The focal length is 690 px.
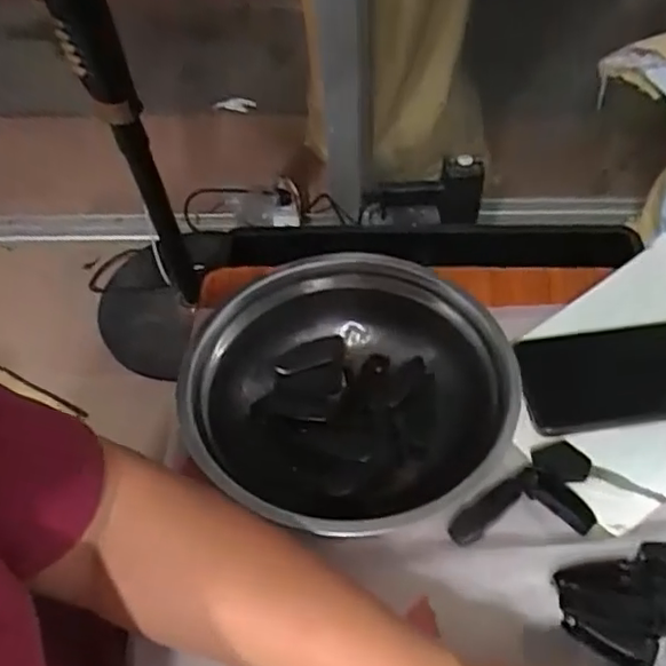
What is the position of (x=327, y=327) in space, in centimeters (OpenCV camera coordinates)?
(-0.4, -0.3, 49.6)

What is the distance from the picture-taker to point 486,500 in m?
0.42

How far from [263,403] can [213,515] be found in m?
0.14

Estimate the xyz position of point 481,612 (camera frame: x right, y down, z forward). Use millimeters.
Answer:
(85, 161, 381)

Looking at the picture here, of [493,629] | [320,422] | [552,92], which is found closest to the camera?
[493,629]

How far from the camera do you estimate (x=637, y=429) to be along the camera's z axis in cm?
44.3

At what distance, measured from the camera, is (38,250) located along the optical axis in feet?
4.63

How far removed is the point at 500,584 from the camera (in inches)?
15.44

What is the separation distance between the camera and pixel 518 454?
1.448 ft

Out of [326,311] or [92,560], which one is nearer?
[92,560]

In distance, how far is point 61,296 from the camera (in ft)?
4.51

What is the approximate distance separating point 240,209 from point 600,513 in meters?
1.12

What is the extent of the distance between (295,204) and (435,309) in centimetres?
93.3

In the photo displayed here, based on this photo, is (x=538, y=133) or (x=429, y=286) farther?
(x=538, y=133)

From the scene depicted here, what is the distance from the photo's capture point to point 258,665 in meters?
0.31

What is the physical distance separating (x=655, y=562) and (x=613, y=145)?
3.889 ft

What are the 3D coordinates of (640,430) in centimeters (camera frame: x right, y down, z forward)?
(20.2, 6.4, 44.2)

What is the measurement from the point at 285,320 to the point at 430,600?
0.21 metres

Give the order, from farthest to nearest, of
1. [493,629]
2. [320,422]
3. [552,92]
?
1. [552,92]
2. [320,422]
3. [493,629]

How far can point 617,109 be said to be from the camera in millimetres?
1238

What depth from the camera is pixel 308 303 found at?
1.602 ft

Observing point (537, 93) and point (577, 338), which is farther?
point (537, 93)

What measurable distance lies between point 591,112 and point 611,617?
3.599ft
